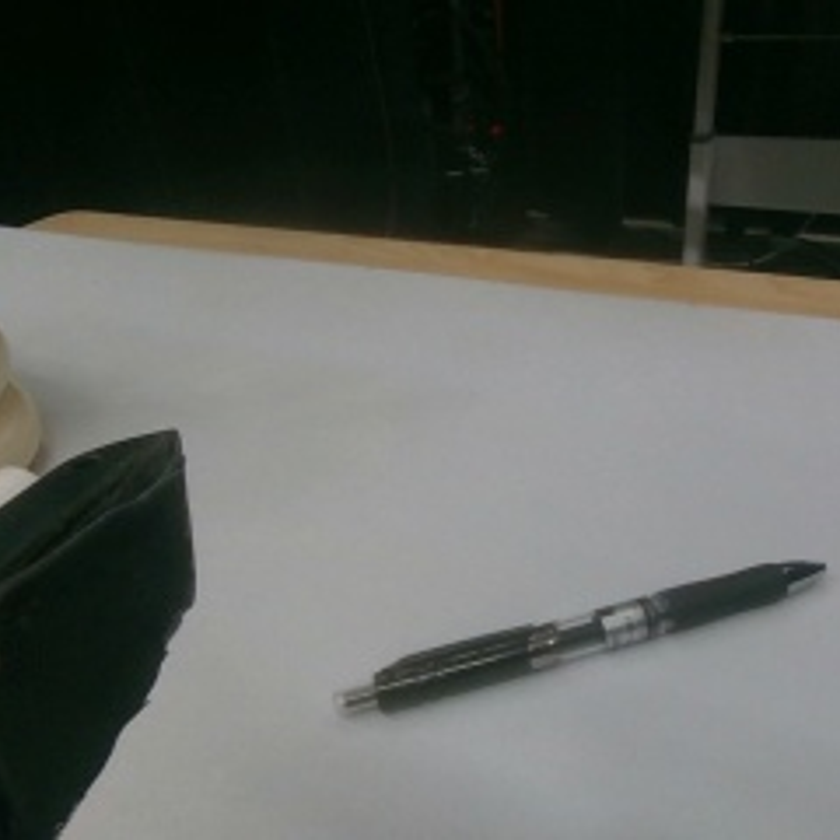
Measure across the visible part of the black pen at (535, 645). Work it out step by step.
Physical size ≈ 14.6 cm
Endpoints: (341, 699), (824, 566)
Size in pixels = √((824 − 341)² + (699 − 566)²) = 501 px
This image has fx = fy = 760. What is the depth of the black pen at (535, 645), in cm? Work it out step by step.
Depth = focal length × physical size / size in pixels = 760 × 14.6 / 501 = 22.1 cm
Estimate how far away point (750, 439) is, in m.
0.30
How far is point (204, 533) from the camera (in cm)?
27.5
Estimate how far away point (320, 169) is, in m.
1.58
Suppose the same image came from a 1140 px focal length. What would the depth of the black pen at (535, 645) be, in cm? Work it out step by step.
Depth = focal length × physical size / size in pixels = 1140 × 14.6 / 501 = 33.2 cm
